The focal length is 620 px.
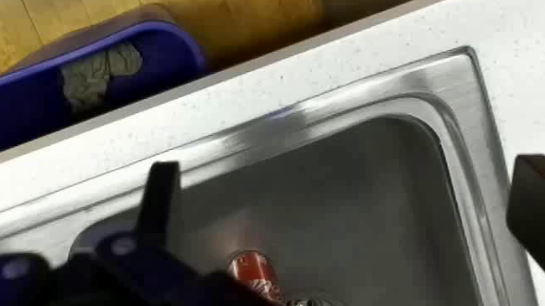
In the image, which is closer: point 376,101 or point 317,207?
point 376,101

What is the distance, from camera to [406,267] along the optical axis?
0.74 m

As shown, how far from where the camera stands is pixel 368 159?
2.214ft

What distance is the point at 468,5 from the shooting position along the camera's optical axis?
49.8cm

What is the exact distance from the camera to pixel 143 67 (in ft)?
3.81

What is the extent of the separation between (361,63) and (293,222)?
0.832 ft

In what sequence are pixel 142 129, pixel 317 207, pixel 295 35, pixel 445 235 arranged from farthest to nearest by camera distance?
pixel 295 35 → pixel 317 207 → pixel 445 235 → pixel 142 129

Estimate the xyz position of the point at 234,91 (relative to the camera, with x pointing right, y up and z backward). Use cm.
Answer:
(-3.1, 5.0, -49.3)

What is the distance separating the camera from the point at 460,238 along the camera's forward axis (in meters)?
0.59

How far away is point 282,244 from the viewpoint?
70.9cm

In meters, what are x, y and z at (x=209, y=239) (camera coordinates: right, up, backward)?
(-0.072, -0.096, -0.690)

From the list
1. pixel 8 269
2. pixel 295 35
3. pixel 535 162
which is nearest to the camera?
pixel 8 269

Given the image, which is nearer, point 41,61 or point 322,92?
point 322,92

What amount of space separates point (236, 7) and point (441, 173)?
2.911 feet

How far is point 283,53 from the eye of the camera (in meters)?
0.51

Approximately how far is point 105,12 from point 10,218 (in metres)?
0.88

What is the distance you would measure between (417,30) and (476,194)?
0.17 m

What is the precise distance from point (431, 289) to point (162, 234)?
60.6 centimetres

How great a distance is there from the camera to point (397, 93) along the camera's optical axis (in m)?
0.52

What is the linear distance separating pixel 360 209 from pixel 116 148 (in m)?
0.32

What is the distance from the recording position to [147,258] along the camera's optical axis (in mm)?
111

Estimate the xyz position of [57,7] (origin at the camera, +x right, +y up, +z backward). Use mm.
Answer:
(-460, 310, -1272)

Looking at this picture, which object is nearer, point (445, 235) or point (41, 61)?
point (445, 235)
